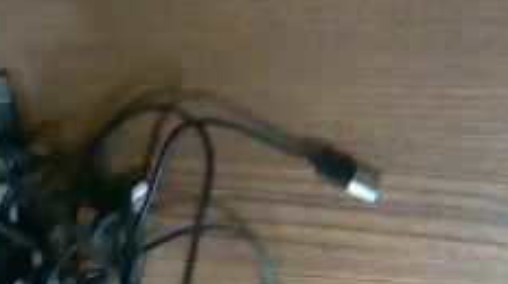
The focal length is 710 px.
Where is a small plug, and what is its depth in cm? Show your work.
Position in the image: (340, 171)
Opposite edges: (314, 153), (377, 191)
Span in pixels = √((377 - 314)² + (191 - 153)²) = 74 px
Physical span ≈ 3.3 cm
Distance from the camera = focal length · physical span / span in pixels = 710 · 3.3 / 74 = 31.7 cm
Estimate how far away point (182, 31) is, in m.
0.322
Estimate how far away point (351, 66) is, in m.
0.306
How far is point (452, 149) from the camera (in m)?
0.302
